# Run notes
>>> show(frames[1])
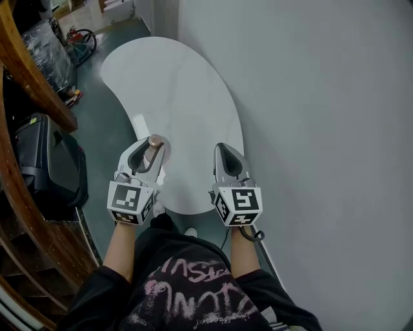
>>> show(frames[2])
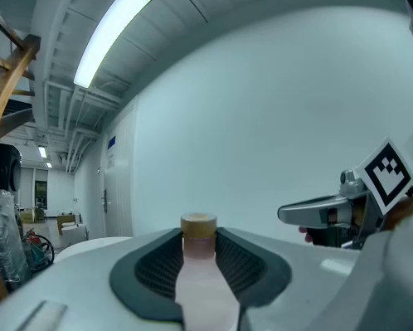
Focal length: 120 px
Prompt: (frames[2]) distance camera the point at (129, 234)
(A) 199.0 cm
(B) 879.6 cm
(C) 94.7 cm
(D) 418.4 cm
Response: (C) 94.7 cm

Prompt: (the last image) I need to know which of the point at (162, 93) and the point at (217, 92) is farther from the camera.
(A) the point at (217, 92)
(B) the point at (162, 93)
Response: (B) the point at (162, 93)

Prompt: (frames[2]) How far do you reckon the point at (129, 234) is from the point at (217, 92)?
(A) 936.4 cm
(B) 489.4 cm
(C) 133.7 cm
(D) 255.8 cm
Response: (C) 133.7 cm

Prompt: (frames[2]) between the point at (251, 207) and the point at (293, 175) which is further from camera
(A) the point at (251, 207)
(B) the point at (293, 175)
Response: (A) the point at (251, 207)

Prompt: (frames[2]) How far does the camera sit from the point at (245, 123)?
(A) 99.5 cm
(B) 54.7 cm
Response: (B) 54.7 cm

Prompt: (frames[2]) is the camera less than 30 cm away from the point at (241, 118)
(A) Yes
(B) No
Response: (B) No

